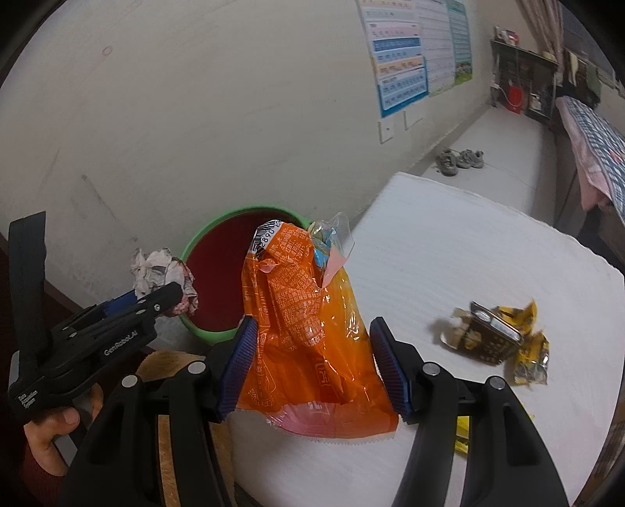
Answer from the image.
Prompt: How far is the point at x=179, y=181 away from the point at x=437, y=107? (in centimetres) Leave out the unit.
Response: 116.4

Prompt: How far is the point at x=406, y=405 away from the point at x=312, y=138? (in centimetres) Leave out the unit.
Response: 63.3

Prompt: How far is the point at x=299, y=461 away from the point at x=274, y=117? (in centimetres) Leave out the unit.
Response: 61.6

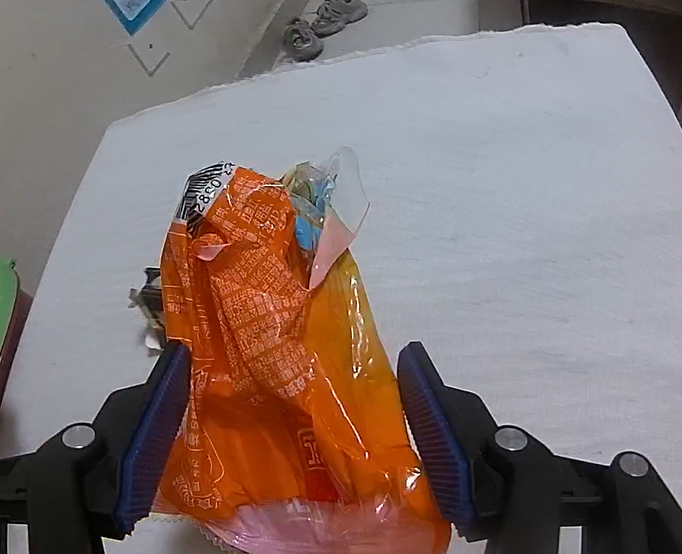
Prompt: How far is the point at x=287, y=491 away from the point at x=288, y=552? (in centimetres) Leave out the unit.
Response: 1.7

Prompt: How far is the point at x=401, y=82 away from the point at x=247, y=253? (in centimetres) Leave out the unit.
Response: 26.1

Prompt: How far is the point at x=24, y=162 away from the point at x=278, y=268? (in centimetres) Leave out the unit.
Response: 69.6

